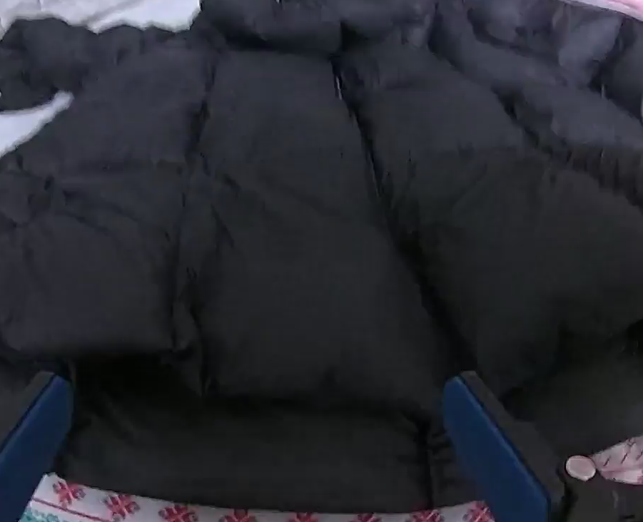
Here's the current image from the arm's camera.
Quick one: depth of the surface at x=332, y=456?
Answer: Depth: 183 millimetres.
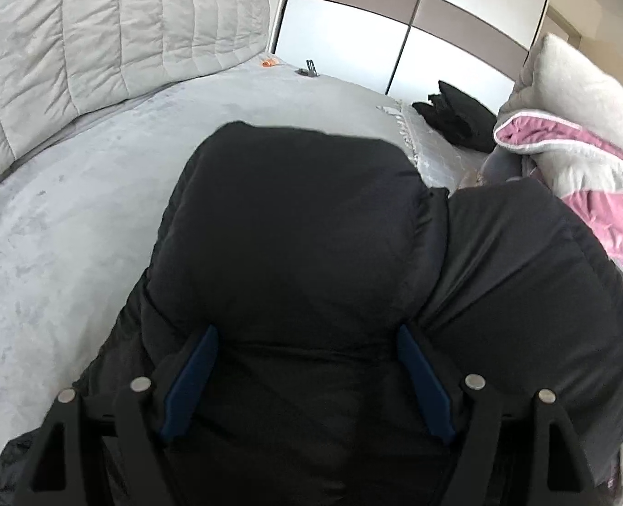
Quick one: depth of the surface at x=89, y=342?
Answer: Depth: 177 millimetres.
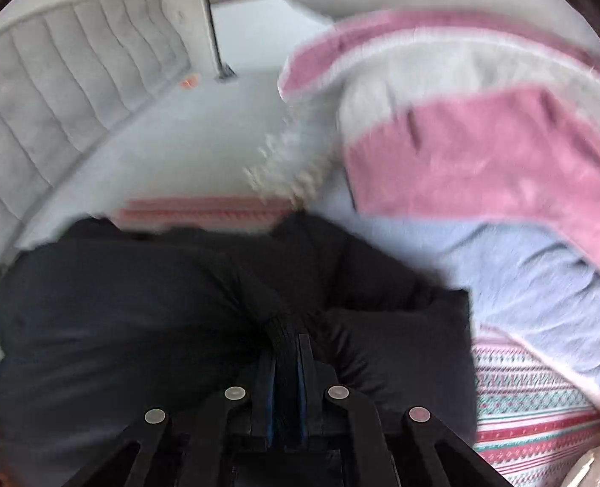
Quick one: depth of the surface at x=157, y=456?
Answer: Depth: 41 millimetres.
